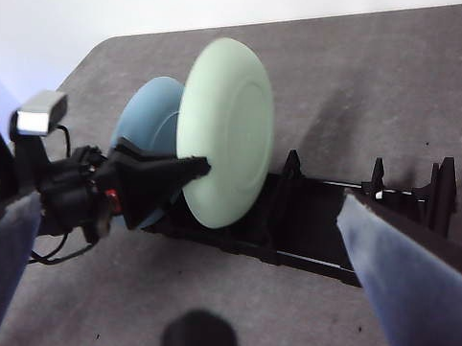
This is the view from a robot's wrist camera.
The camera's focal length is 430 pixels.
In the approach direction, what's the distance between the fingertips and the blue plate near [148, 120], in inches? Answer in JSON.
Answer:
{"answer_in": 13.1}
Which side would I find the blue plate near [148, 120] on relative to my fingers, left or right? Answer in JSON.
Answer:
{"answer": "left"}
